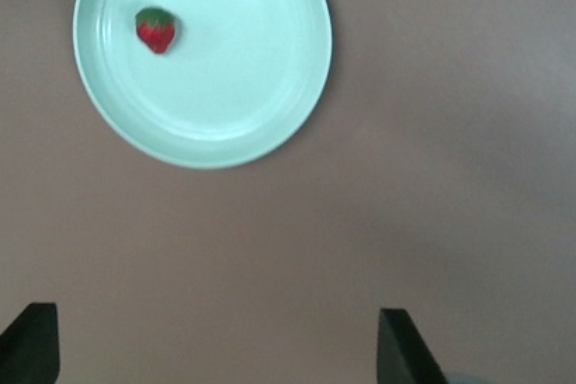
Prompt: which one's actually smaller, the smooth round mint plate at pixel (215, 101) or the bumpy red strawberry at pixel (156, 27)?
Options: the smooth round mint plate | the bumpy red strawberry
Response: the bumpy red strawberry

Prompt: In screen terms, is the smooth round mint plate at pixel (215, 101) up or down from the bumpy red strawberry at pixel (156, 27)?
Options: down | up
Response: down

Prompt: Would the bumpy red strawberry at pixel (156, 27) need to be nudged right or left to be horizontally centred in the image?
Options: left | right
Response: right

